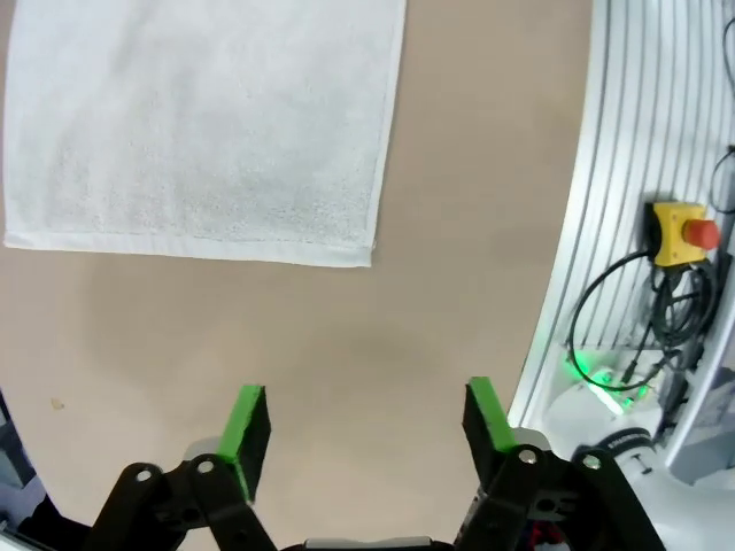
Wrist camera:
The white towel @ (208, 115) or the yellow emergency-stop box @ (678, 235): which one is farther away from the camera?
It's the yellow emergency-stop box.
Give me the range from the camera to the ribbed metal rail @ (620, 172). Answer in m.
That's 0.450 m.
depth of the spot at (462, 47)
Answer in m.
Close to 0.269 m.
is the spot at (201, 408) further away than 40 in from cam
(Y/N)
N
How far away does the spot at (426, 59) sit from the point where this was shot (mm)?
About 272 mm from the camera.
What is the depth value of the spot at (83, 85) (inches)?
I'd say 10.1 in.
